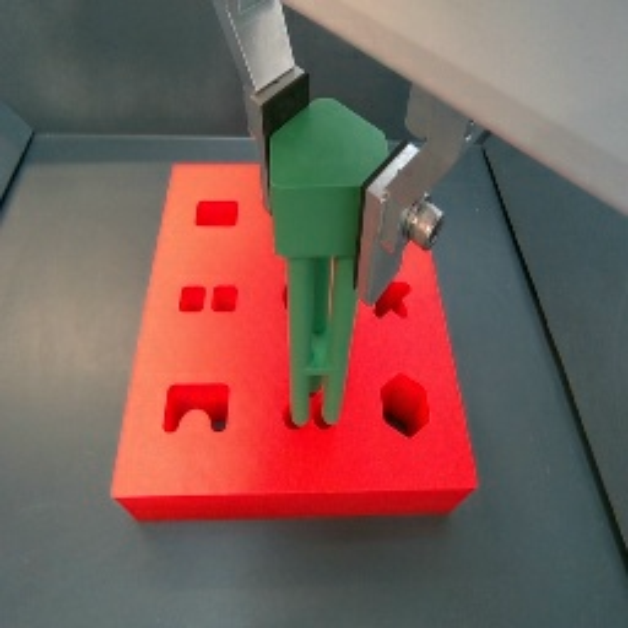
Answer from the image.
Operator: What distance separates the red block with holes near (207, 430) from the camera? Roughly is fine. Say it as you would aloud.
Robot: twenty-five centimetres
